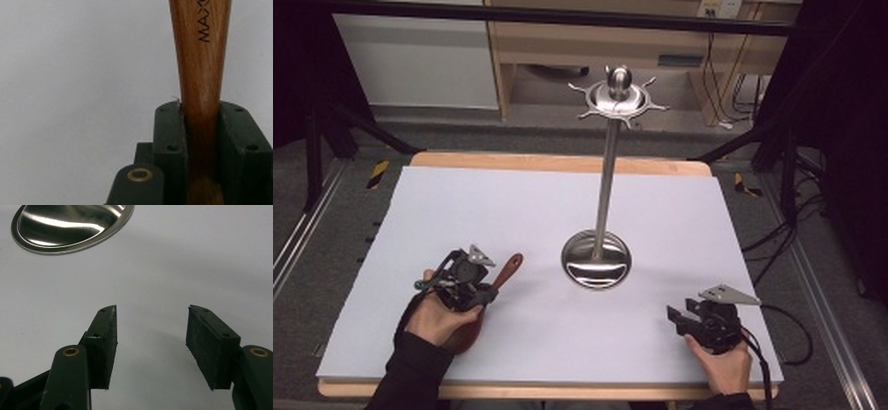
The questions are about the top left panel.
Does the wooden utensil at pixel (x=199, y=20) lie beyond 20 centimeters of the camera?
no
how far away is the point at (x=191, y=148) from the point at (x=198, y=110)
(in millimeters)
12 millimeters
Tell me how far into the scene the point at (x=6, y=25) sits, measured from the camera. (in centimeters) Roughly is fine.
17 centimeters
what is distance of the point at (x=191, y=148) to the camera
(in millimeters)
94 millimeters
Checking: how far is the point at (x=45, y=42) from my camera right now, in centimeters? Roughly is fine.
16 centimeters
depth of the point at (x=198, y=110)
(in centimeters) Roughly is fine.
9 centimeters
